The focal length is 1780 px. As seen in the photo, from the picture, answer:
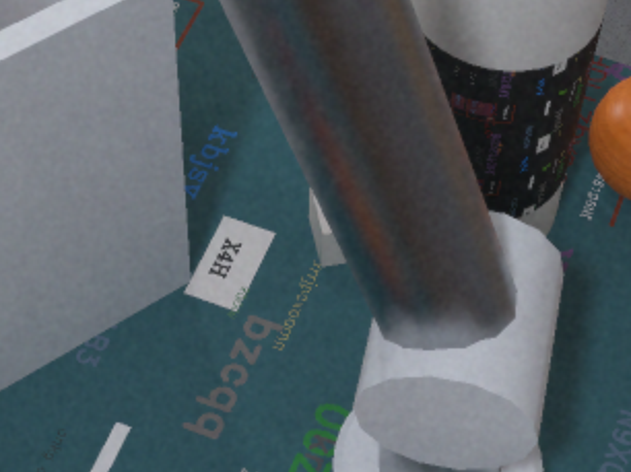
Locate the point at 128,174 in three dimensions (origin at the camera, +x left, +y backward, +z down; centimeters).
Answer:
(8.0, -76.4, -2.6)

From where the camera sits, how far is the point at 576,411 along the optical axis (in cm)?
83.1

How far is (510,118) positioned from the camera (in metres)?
0.772

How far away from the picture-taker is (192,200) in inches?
35.12

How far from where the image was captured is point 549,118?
0.781m

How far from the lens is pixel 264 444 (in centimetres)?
81.8

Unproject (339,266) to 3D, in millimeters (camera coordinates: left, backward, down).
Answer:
(-12, -872, 15)

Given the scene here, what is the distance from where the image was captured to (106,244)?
0.794m

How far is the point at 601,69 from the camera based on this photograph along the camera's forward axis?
946 millimetres

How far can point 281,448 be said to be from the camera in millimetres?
817

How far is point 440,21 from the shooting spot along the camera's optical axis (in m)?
0.738
